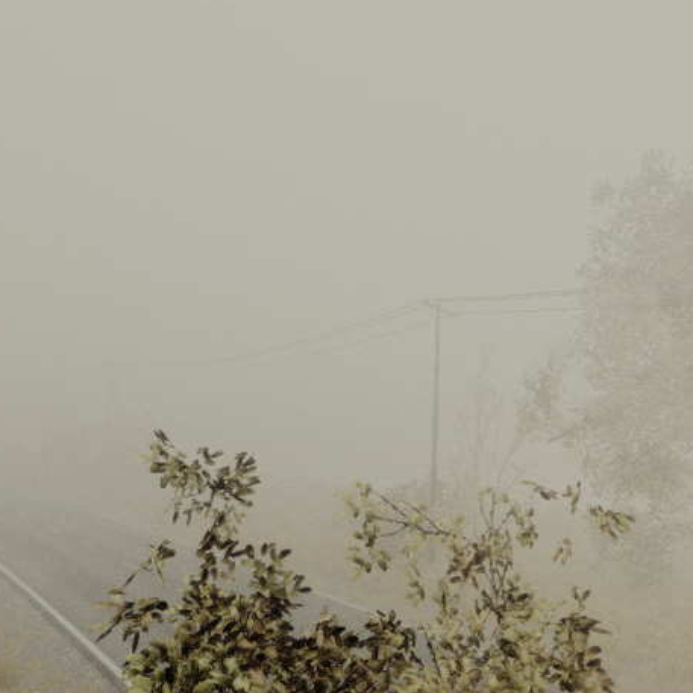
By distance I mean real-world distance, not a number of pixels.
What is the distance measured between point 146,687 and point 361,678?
220 cm

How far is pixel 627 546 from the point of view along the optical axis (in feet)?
54.9

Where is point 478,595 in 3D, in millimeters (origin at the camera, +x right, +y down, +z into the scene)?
(4779, 8991, 16810)

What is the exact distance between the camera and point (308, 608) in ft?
51.9

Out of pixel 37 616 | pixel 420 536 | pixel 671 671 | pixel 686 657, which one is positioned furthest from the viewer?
pixel 37 616

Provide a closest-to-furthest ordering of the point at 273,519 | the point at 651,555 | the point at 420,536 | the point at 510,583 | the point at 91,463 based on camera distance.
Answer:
the point at 420,536 → the point at 510,583 → the point at 651,555 → the point at 273,519 → the point at 91,463

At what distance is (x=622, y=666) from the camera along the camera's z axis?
12.3m

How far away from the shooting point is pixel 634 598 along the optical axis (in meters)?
17.4

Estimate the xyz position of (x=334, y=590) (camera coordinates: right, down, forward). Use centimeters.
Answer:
(-41, 936, 1808)

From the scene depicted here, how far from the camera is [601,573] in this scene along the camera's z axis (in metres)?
18.6

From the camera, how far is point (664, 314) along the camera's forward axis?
14.1 meters

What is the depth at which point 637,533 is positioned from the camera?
17.0 meters

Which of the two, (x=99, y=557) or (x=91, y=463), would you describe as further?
(x=91, y=463)

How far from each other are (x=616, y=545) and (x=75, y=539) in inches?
990

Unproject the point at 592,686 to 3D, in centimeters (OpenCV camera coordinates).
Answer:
(225, 311, 417)

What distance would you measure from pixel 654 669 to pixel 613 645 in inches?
72.7

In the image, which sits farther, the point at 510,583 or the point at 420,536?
the point at 510,583

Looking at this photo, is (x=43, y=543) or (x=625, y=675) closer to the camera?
(x=625, y=675)
